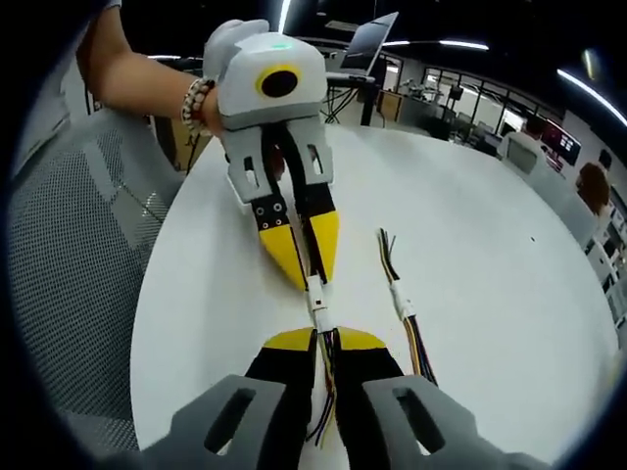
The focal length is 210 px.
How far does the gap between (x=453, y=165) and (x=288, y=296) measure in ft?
1.650

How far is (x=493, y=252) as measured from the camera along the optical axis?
211 mm

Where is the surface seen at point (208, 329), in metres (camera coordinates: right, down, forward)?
(-0.082, 0.066, 0.126)

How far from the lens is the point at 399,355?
124 mm

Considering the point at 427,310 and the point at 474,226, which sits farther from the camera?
the point at 474,226

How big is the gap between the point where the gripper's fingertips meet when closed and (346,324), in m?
0.017

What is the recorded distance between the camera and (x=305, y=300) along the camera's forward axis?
0.153 meters

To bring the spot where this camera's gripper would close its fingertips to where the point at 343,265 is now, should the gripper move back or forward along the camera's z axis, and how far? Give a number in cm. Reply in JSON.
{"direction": "forward", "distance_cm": 5.2}

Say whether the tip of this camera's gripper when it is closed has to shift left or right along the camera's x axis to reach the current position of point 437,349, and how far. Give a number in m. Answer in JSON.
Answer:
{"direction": "right", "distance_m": 0.080}

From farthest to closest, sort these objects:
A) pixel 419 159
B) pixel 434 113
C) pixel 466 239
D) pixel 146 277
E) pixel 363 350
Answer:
pixel 434 113
pixel 419 159
pixel 466 239
pixel 146 277
pixel 363 350

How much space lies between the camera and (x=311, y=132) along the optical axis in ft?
0.489

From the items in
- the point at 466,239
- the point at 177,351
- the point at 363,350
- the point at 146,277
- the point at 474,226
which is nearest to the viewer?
the point at 363,350

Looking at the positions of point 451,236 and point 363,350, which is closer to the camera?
point 363,350

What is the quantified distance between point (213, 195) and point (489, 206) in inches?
18.62

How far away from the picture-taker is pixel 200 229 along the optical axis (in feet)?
0.638

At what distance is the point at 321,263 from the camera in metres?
0.146

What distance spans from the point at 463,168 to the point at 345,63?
0.577 m

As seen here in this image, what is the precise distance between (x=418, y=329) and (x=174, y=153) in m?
2.239

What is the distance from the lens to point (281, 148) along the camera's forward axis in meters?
0.163

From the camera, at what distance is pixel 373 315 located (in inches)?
5.79

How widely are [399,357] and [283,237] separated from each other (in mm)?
118

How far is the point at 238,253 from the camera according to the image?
0.585 ft

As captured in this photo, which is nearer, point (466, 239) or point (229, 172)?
point (229, 172)

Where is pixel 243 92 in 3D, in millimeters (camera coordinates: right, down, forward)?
(-48, -91, 100)

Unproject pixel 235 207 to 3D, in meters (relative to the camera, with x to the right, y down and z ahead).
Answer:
(-0.098, -0.037, 0.225)

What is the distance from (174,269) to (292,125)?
0.163 meters

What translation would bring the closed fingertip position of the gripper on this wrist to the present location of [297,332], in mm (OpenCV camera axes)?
(-24, -4, -23)
